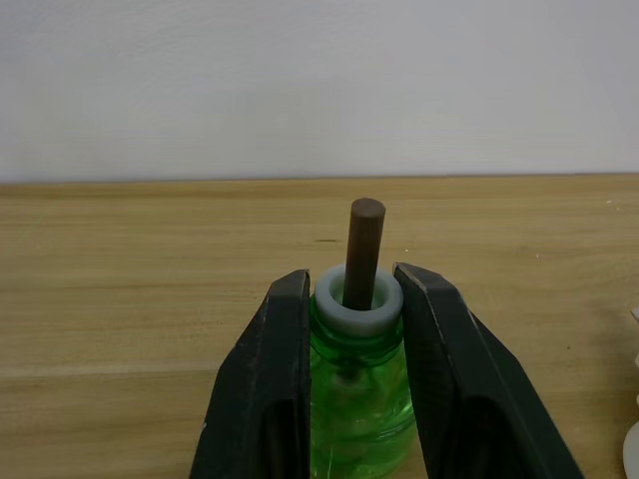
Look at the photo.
**Estimate the camera's range to the green liquid bottle located at x=359, y=394.**
Approx. 3.7 in.

**In this image, which is closer: the surface at x=424, y=178 or the surface at x=409, y=378?**
The surface at x=409, y=378.

**How far are the green liquid bottle located at x=359, y=394 and the brown wick located at x=363, y=249 from each other?**
Approx. 1.5 in.

